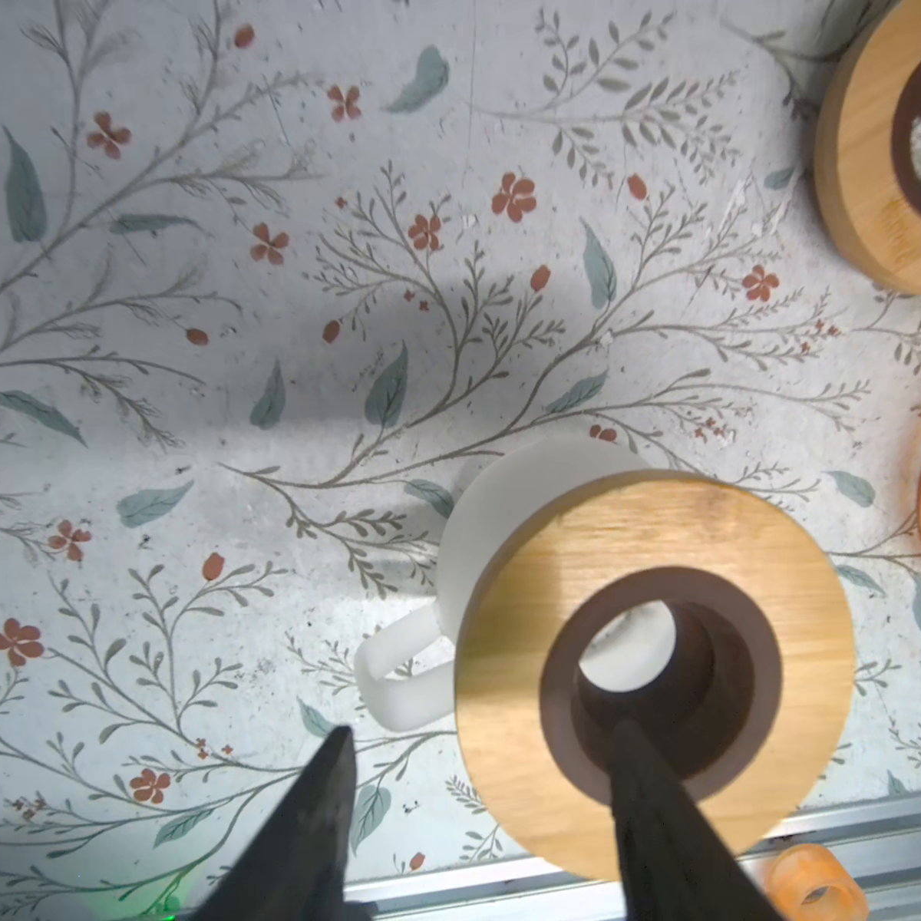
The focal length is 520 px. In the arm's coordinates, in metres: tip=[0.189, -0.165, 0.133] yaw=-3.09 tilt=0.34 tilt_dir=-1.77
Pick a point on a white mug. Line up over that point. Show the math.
White mug: at (632, 641)
Where the gripper would land: (466, 679)
Error right in the picture ≈ 0.049 m
Error up in the picture ≈ -0.005 m, after correcting for the viewing angle (in raw pixels, the point is above the landing spot)
Picture right, in the arm's axes = (cos(yaw), sin(yaw)) = (cos(-3.09), sin(-3.09)) = (-0.999, -0.052)
Picture up, in the arm's axes = (-sin(yaw), cos(yaw)) = (0.052, -0.999)
Move = error right × picture right + error up × picture up = 0.049 × (-0.999, -0.052) + (-0.005) × (0.052, -0.999) = (-0.049, 0.002) m
Target = tip + move = (0.189, -0.165) + (-0.049, 0.002) = (0.140, -0.163) m
Length of the move = √((-0.049)² + 0.002²) = 0.049 m
Already lined up (within 0.02 m)? 0.049 ≥ 0.02, so no
